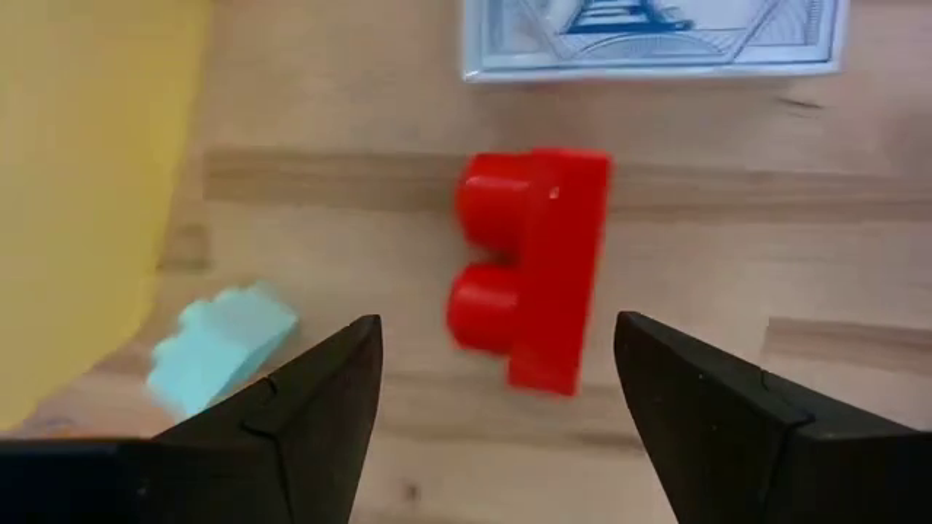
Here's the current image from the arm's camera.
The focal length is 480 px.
Query: If this photo were rotated 360 degrees, which side would the pale mint block @ (235, 326) be on, left or right?
(1) right (2) left
Result: 2
Query: Suppose the robot picks up the pale mint block @ (235, 326), then the small blue-and-white printed card @ (532, 38). Which way does its hand move between the picks, right or left?
(1) left (2) right
Result: 2
Query: Would the pale mint block @ (235, 326) have a bigger row number than the small blue-and-white printed card @ (532, 38) in an image array where row 0 is the top?
(1) no (2) yes
Result: 2
